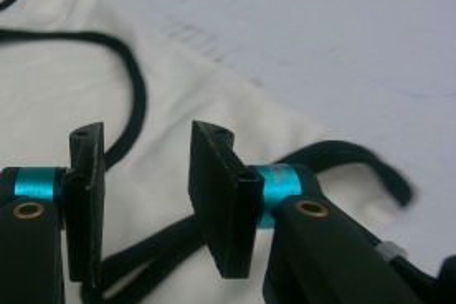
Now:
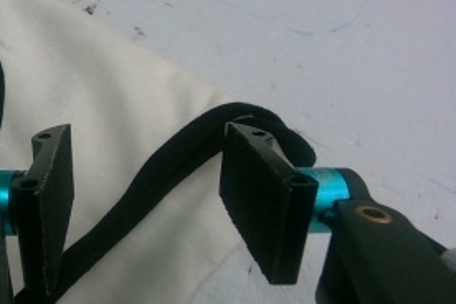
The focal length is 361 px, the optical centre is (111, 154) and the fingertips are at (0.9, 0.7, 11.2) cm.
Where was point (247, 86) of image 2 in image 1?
[354, 134]
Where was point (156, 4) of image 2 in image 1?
[273, 61]
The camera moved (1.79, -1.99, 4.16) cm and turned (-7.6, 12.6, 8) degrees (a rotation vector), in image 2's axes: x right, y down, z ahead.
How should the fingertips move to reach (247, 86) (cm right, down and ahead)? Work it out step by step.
Same point in image 1: (354, 134)
Lens distortion: small
Without the rotation = (354, 134) rotated by (7.6, -12.6, -8) degrees = (248, 65)
Disparity in y = 65 - 86 = -21 px
Pixels from centre = 65 - 154 = -89 px
Depth = (focal length * move down - pixels from centre * move ahead) / disparity = (361 * (-1.99) - (-89) * 4.16) / (-21) = (-718.39 - (-370.24)) / (-21) = -348.15 / (-21) = 16.6 cm
Right of the camera = (x - centre x) * depth / focal length = (247 - 111) * 16.6 / 361 = 6.3 cm
Down from the camera = (y - centre y) * depth / focal length = (86 - 154) * 16.6 / 361 = -3.1 cm
From the fingertips = (right, down, depth) - fingertips = (6.3, -3.1, 16.6) - (0.9, 0.7, 11.2) = (5.4, -3.8, 5.4) cm
Would the fingertips close on that exact spot? no
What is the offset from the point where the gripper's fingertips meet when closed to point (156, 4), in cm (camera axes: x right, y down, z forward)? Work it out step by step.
Same point in image 1: (273, 61)
Lens distortion: small, but the parallax is too slight for a reliable depth
Depth by eye: about 20.5 cm
Right of the camera = (x - centre x) * depth / focal length = (156 - 111) * 20.5 / 361 = 2.6 cm
Down from the camera = (y - centre y) * depth / focal length = (4 - 154) * 20.5 / 361 = -8.5 cm
From the fingertips = (right, down, depth) - fingertips = (2.6, -8.5, 20.5) - (0.9, 0.7, 11.2) = (1.7, -9.2, 9.3) cm
Would the fingertips close on that exact spot? no
